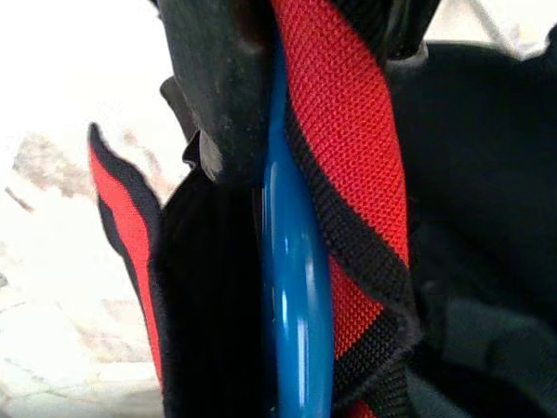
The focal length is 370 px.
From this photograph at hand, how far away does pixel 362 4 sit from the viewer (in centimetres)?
5.5

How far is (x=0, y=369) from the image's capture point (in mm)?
1035

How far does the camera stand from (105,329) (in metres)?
1.013

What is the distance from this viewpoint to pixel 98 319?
994 millimetres

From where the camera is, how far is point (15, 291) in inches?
36.29

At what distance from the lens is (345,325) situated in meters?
0.061

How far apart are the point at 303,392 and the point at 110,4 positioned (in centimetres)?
76.1

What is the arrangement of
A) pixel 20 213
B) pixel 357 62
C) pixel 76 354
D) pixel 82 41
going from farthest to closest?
pixel 76 354 → pixel 20 213 → pixel 82 41 → pixel 357 62

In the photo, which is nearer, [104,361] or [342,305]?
[342,305]

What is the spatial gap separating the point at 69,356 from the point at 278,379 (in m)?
1.220

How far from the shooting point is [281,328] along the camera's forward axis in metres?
0.062

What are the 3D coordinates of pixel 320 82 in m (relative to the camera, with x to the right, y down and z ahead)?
(0.006, -0.018, 0.053)

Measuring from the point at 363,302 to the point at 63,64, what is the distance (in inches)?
31.42

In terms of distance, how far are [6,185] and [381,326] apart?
3.119 feet

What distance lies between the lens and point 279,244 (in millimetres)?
60

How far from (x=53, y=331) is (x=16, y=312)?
0.353 feet

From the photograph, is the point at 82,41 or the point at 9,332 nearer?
the point at 82,41

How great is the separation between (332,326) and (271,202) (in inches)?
0.90

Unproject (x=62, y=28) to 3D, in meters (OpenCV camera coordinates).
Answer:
(-0.388, -0.324, 0.650)

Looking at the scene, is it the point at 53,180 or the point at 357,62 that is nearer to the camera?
the point at 357,62

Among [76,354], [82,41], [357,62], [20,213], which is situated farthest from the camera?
[76,354]

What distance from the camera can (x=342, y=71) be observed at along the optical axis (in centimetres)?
5.3

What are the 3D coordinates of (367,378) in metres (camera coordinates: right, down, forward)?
(0.015, 0.028, 0.060)
